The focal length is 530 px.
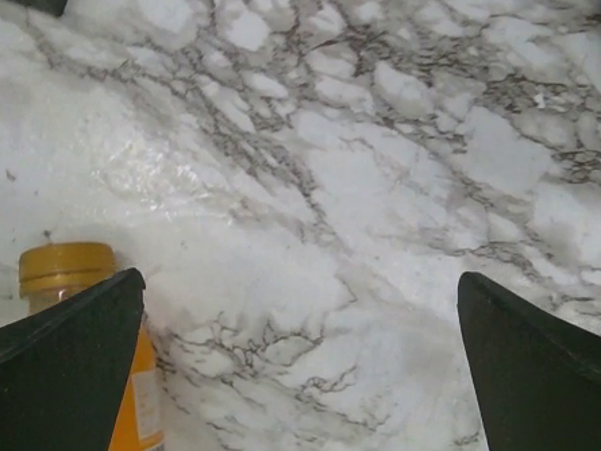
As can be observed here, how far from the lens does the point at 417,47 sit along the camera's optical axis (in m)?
0.294

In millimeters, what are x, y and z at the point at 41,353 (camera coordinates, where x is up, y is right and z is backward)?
(-23, -47, -98)

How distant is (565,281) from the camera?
298 mm

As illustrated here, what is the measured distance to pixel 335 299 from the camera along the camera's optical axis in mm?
281

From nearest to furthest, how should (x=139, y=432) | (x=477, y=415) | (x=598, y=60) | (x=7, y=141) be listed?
(x=139, y=432)
(x=7, y=141)
(x=477, y=415)
(x=598, y=60)

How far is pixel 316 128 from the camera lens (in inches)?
11.18

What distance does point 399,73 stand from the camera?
29.2 cm

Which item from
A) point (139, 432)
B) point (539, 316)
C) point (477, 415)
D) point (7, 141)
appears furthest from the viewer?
point (477, 415)

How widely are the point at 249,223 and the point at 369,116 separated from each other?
0.287ft

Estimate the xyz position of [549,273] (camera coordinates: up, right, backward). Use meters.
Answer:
(-0.028, 0.142, -0.297)

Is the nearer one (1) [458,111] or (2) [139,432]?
(2) [139,432]

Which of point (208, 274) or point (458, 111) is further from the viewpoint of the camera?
point (458, 111)

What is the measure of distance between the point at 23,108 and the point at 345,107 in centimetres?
16.3

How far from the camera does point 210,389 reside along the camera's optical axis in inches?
10.65

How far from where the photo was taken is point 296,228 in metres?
0.280

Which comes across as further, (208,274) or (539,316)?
(208,274)

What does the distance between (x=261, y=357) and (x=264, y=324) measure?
0.017m

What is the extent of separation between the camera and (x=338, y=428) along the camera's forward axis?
0.278 meters

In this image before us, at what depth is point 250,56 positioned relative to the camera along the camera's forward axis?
281 mm

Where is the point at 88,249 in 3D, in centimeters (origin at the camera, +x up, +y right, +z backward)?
(-1.0, -9.3, -23.5)

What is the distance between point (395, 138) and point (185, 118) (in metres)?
0.112

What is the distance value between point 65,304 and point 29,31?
20.7 cm

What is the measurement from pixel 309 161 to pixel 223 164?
4.5 centimetres
